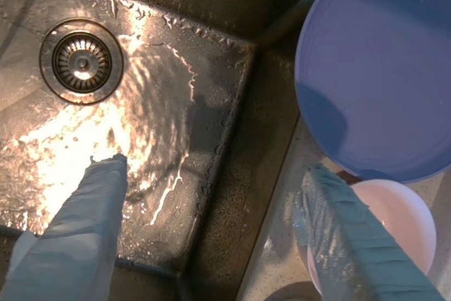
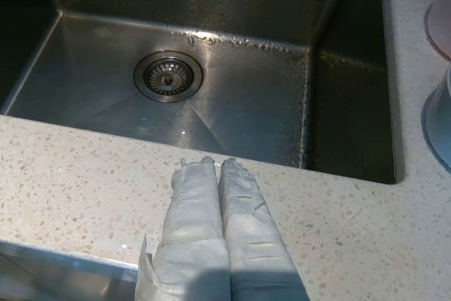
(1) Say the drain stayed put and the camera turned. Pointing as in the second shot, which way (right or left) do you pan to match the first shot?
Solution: right
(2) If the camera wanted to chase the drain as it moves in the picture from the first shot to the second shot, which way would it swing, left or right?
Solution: right
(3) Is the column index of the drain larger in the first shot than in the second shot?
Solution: no
